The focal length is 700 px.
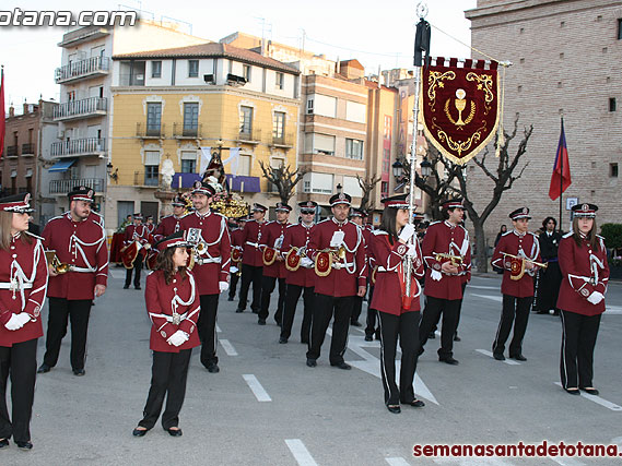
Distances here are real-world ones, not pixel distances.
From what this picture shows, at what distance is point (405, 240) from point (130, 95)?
47.5 metres

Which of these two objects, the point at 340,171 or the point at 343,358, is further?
the point at 340,171

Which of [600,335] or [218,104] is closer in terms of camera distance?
[600,335]

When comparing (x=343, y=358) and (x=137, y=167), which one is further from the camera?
(x=137, y=167)

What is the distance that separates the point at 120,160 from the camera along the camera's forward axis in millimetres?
51254

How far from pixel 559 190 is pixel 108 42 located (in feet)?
120

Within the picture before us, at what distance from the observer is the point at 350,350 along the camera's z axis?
10156 mm

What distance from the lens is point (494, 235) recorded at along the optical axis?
130 ft

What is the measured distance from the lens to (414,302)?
6.99 meters

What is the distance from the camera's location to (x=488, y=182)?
131ft

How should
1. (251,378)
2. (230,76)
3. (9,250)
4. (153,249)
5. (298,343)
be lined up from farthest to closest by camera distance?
(230,76) → (298,343) → (251,378) → (153,249) → (9,250)

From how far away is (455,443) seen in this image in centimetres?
574

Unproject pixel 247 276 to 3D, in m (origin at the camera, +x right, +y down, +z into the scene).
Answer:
(-1.32, 0.91, 14.67)

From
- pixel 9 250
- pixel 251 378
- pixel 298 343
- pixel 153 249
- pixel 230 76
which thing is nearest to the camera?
pixel 9 250

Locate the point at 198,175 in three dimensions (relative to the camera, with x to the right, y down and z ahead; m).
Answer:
(-7.56, -3.89, 47.49)

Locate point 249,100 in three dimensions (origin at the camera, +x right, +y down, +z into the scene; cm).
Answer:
(-445, -963, 5140)

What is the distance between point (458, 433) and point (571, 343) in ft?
8.28

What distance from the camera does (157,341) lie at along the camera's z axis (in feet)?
19.0

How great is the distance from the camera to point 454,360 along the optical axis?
9210 mm

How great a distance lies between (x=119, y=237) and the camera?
2508cm

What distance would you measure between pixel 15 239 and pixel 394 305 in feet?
11.4

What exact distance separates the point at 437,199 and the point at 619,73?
40.7ft

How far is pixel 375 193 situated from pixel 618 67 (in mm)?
27565
